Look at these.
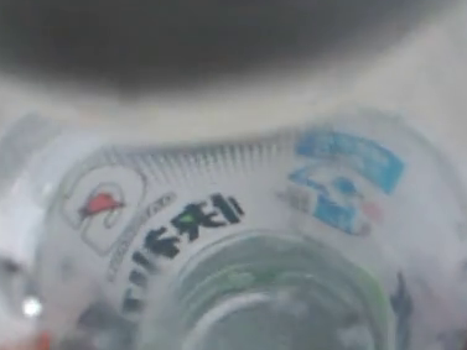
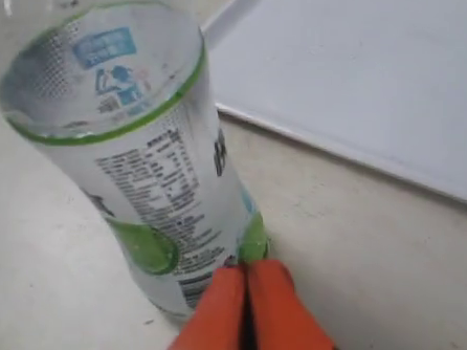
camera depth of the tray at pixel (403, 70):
32.6 cm
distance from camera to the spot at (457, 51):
32.5 cm
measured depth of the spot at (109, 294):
27.6 cm
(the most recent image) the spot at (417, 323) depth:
23.0 cm
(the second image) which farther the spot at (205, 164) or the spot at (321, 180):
the spot at (321, 180)
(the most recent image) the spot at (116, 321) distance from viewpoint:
26.5 cm
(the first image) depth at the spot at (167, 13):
30.4 cm
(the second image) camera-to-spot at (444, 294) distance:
23.4 cm
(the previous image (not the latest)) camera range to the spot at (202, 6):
30.3 cm
